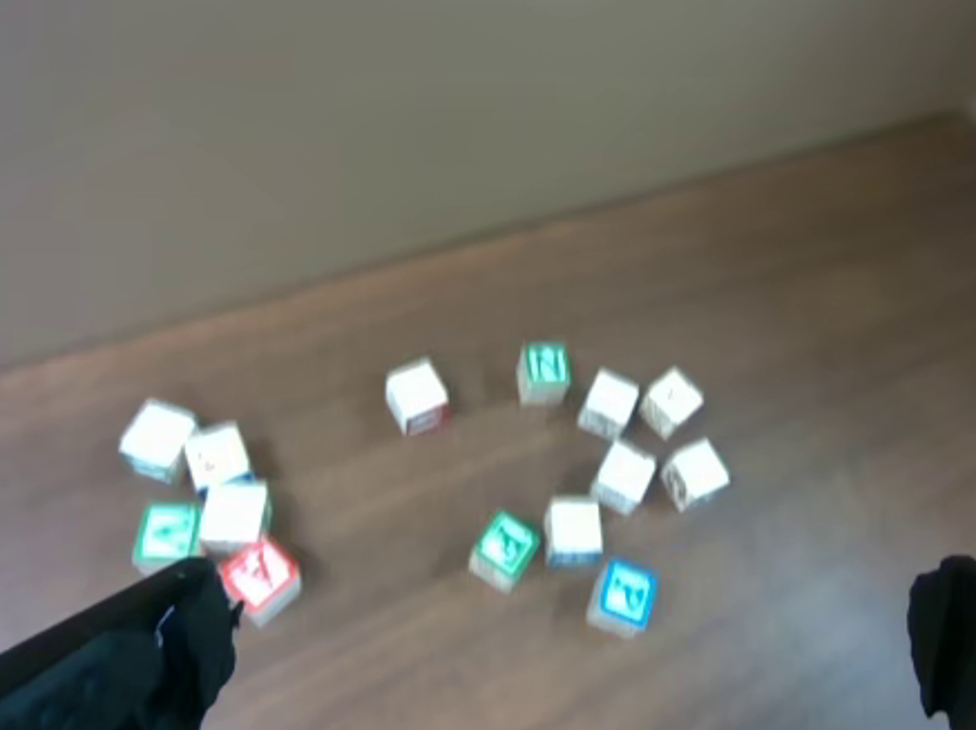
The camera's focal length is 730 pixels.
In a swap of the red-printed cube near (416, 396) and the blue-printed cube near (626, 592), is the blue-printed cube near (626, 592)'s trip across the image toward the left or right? left
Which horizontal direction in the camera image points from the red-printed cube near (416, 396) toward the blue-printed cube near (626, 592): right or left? right
